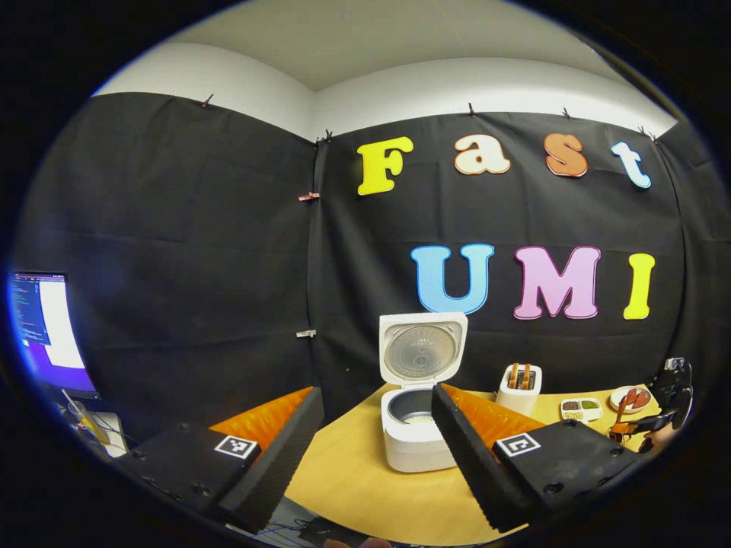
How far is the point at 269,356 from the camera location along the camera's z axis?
0.954 m

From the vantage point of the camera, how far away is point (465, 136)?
87.0 cm

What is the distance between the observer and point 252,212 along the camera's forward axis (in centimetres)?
93.5

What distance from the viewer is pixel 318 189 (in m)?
1.206

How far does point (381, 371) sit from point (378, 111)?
1429 millimetres

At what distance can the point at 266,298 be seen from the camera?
98.0 cm

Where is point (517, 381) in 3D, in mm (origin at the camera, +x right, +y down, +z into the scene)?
(456, 367, 563)

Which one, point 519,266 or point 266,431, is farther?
point 519,266

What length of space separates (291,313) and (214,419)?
0.665 meters

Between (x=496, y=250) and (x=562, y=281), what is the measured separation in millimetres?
310

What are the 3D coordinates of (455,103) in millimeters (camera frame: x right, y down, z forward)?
(451, -997, 890)

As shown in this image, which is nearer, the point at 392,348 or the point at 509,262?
the point at 392,348

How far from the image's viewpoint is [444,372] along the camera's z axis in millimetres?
631

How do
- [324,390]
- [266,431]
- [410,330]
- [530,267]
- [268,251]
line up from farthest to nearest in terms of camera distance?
[324,390] → [268,251] → [530,267] → [410,330] → [266,431]

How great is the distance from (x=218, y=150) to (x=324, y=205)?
62.6 cm

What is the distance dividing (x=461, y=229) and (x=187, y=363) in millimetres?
1201

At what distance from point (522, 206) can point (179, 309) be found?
135.4 cm

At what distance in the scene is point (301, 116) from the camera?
1255mm

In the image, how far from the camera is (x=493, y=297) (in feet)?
2.786

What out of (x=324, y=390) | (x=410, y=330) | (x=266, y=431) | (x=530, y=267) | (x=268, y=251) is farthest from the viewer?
(x=324, y=390)

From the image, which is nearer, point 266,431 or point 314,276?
point 266,431

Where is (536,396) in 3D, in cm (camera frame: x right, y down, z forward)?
(47.9, 38.9, 47.8)

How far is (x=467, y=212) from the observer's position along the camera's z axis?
0.893 metres
